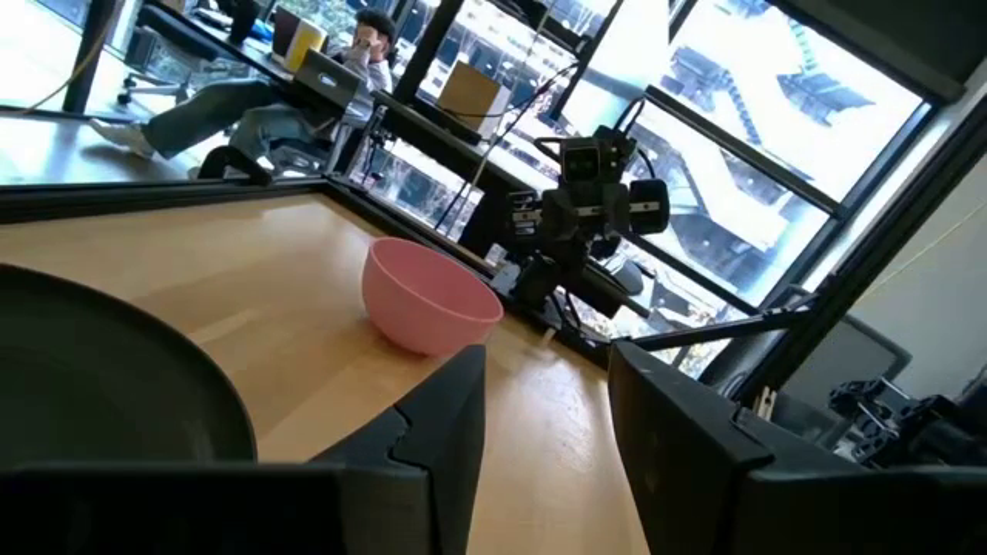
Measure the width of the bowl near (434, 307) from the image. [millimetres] Around 130 millimeters
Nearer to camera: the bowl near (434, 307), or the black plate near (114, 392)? The black plate
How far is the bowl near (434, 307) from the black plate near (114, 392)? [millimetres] Around 236 millimeters
